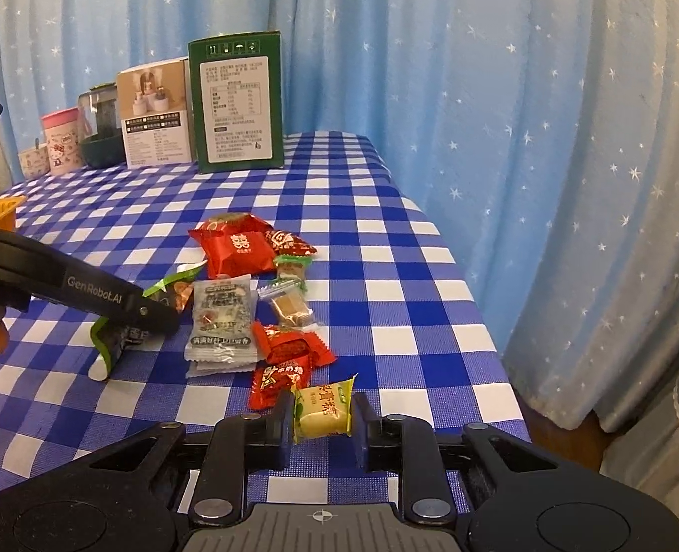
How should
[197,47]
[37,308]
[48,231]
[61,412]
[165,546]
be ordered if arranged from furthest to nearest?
[197,47], [48,231], [37,308], [61,412], [165,546]

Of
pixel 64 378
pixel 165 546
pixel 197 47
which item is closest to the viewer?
pixel 165 546

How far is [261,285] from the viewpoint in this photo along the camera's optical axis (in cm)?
28.7

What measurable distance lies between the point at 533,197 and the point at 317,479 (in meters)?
0.84

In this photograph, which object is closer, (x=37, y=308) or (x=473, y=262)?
(x=37, y=308)

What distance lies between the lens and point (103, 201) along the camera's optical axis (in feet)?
1.44

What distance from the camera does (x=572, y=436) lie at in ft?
3.19

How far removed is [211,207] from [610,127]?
2.603ft

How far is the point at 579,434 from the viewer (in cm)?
97.6

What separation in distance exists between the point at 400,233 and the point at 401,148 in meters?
0.50

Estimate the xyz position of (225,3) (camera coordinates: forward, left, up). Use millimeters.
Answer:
(585, 221, 566)

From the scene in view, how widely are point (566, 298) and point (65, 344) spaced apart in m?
1.02

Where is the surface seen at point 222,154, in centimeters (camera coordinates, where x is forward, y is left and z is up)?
(50.2, 16.7, 17.9)

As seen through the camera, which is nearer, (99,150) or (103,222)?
(103,222)

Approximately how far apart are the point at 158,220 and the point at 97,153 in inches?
14.89

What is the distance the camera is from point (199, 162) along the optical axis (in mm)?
506

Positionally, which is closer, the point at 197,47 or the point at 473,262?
the point at 197,47

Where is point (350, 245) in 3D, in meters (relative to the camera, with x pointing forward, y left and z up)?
(0.342, -0.011, 0.028)

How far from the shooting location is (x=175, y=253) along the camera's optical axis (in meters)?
0.33

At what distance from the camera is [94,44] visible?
0.73 m

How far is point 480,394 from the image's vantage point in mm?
199

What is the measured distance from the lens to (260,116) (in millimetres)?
479

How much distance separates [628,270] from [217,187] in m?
0.90
